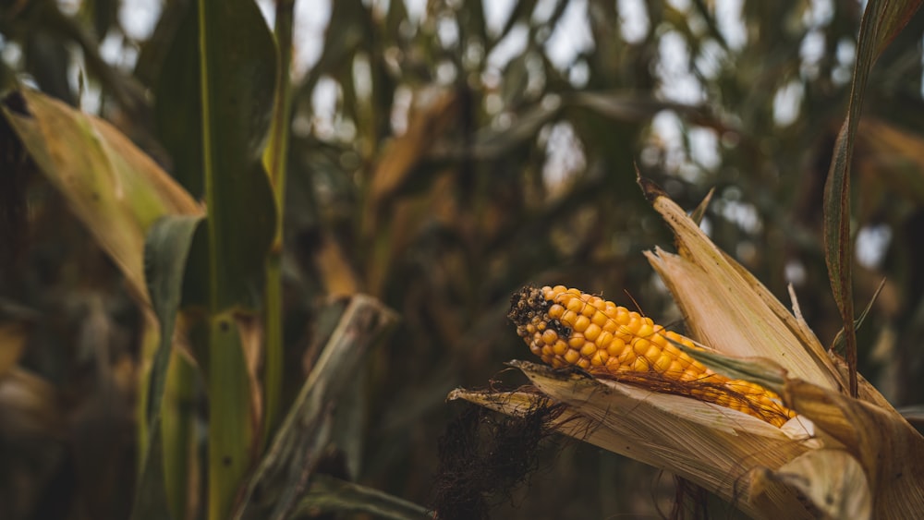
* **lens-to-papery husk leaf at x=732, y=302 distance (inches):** 22
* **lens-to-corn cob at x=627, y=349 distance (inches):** 21
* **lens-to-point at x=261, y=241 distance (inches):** 28
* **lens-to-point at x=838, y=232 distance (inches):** 20
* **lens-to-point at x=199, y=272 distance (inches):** 28
